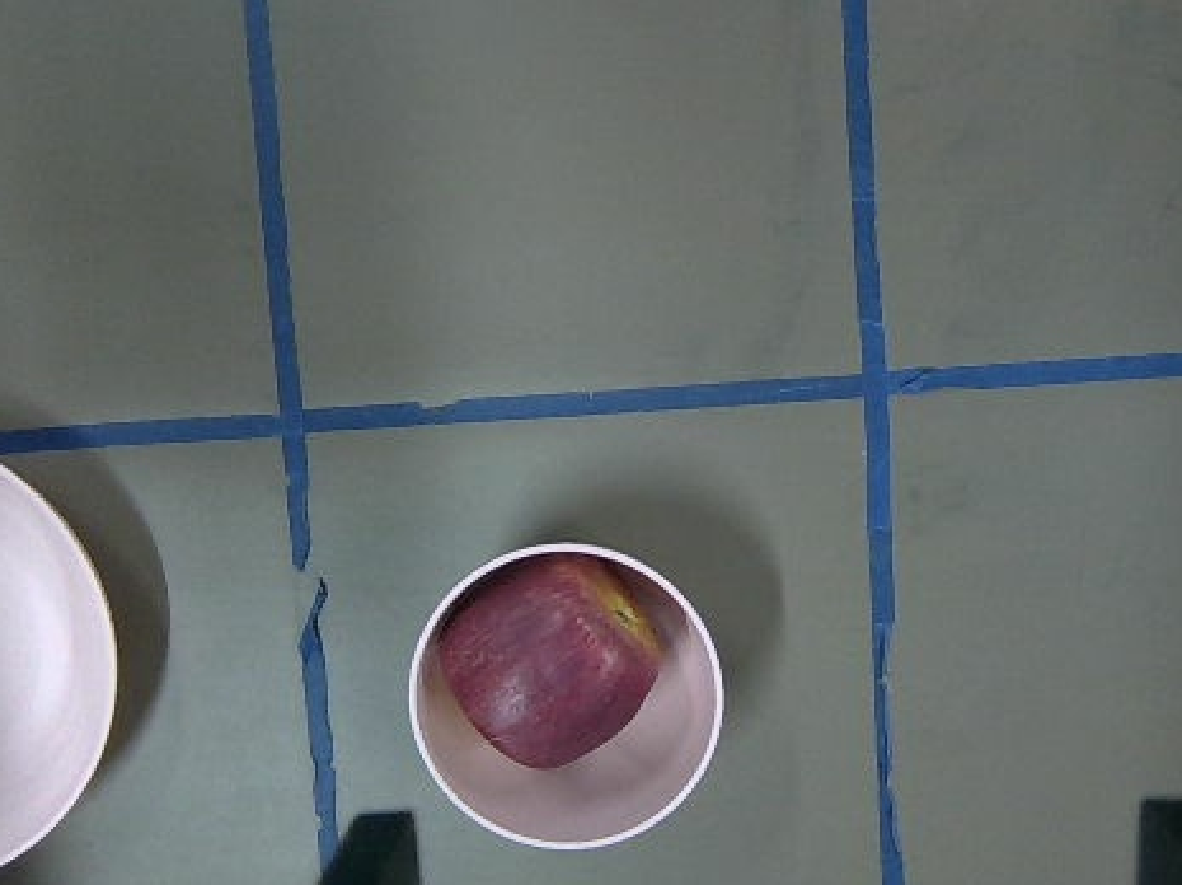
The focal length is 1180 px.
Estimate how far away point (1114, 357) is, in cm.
48.2
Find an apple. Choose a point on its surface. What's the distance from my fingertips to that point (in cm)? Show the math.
Where the fingertips would meet: at (771, 833), depth ~ 16.0 cm
Apple: at (552, 652), depth ~ 46.1 cm
Ahead = object depth - fingertip depth = 46.1 - 16.0 = 30.1 cm
Right of the fingertips ~ -6.3 cm
Down from the fingertips ~ 3.7 cm
Total distance = sqrt(ahead**2 + right**2 + down**2) = sqrt(30.1**2 + (-6.3)**2 + 3.7**2) = 31.0 cm
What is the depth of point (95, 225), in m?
0.482
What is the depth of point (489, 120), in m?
0.476
